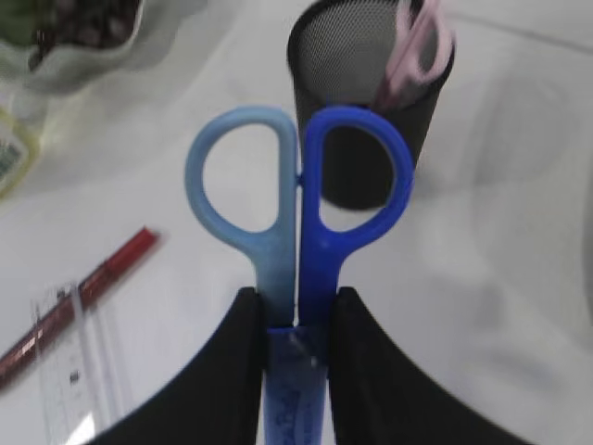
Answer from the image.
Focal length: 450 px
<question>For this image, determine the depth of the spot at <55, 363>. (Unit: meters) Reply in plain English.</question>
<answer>The camera is separated from the spot at <55, 363> by 0.280 m.</answer>
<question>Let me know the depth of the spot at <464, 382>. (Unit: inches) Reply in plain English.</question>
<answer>The distance between the lens and the spot at <464, 382> is 10.1 in.</answer>
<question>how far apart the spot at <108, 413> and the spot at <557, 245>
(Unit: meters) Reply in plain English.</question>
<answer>The real-world distance between the spot at <108, 413> and the spot at <557, 245> is approximately 0.287 m.</answer>
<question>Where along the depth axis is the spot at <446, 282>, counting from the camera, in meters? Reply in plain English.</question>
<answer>The spot at <446, 282> sits 0.280 m from the camera.</answer>
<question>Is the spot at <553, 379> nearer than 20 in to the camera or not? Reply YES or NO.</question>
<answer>YES.</answer>
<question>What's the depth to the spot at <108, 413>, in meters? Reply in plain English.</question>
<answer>The range from the camera to the spot at <108, 413> is 0.266 m.</answer>
